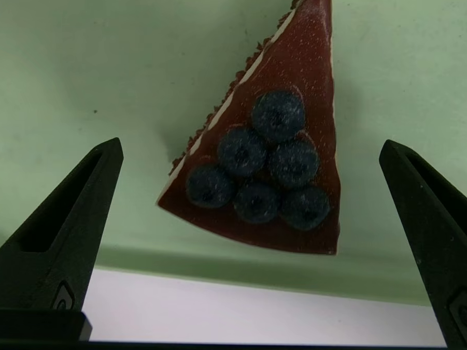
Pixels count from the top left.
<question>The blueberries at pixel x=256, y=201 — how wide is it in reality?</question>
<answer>1.4 cm</answer>
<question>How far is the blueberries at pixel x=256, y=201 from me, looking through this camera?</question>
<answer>11.0 cm from the camera.</answer>
